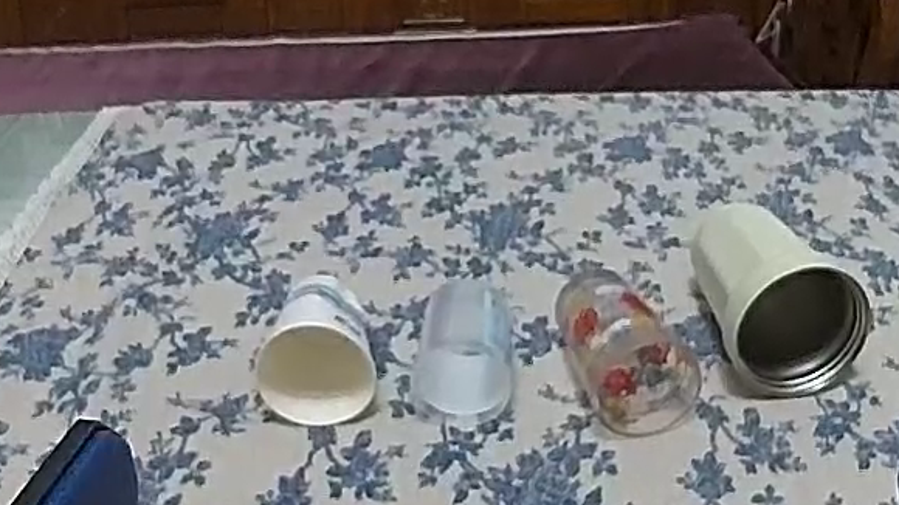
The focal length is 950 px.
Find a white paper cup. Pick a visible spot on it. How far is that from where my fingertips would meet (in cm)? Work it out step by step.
Where the fingertips would meet: at (520, 402), depth ≈ 13.1 cm
White paper cup: at (310, 363), depth ≈ 53.5 cm
Forward = object depth - fingertip depth = 53.5 - 13.1 = 40.4 cm
Right of the fingertips ≈ -12.3 cm
Down from the fingertips ≈ 8.6 cm
Straight-line distance = sqrt(forward^2 + right^2 + down^2) = sqrt(40.4^2 + (-12.3)^2 + 8.6^2) = 43.1 cm
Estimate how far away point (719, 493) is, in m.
0.495
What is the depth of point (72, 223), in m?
0.761
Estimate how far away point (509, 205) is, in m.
0.806
